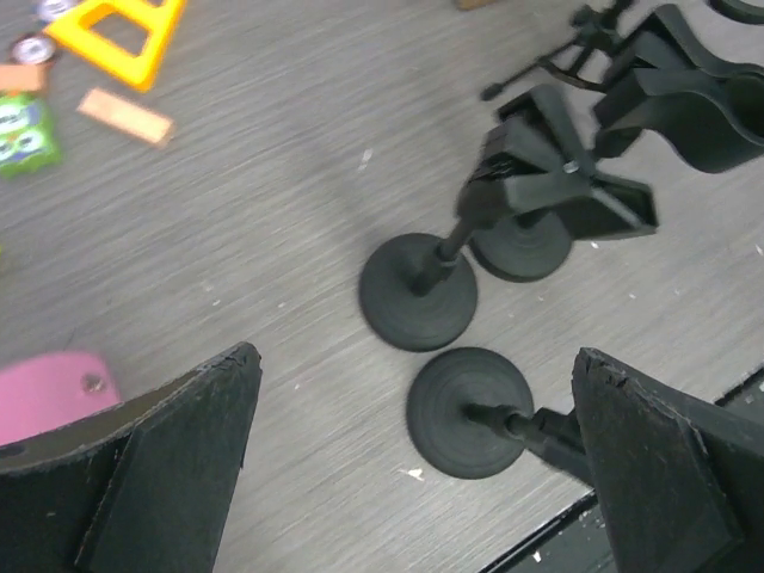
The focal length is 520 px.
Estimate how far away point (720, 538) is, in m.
0.075
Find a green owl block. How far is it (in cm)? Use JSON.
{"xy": [12, 124], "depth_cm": 43.5}
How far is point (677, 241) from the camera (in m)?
0.529
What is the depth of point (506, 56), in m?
0.539
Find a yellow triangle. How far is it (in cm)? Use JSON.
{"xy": [131, 68], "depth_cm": 46.2}
